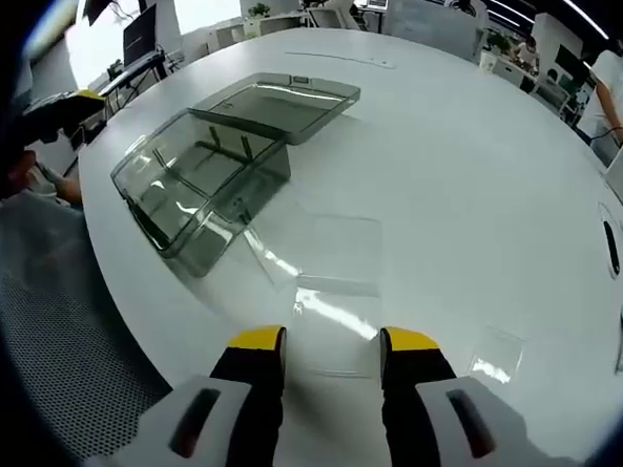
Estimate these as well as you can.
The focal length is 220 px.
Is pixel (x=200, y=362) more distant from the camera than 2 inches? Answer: Yes
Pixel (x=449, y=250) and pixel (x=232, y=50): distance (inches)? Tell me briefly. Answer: Close to 35.7 inches.
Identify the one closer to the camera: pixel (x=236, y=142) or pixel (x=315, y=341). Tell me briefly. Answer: Pixel (x=315, y=341), I think.
